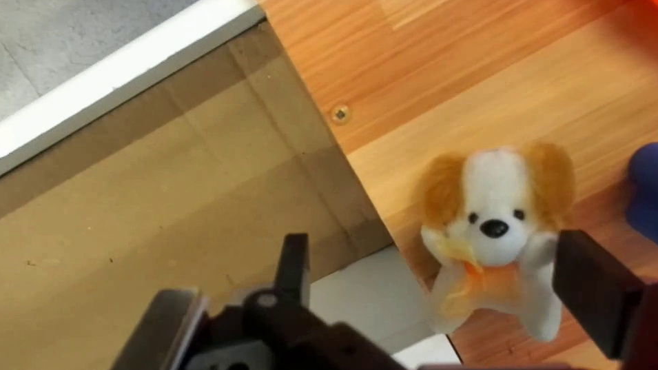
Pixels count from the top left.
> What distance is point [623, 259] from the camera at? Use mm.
188
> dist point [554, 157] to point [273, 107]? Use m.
0.151
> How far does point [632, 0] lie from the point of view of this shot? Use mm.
164
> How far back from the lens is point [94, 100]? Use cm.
19.5
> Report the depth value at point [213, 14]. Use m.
0.184
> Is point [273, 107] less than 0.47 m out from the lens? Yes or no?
Yes
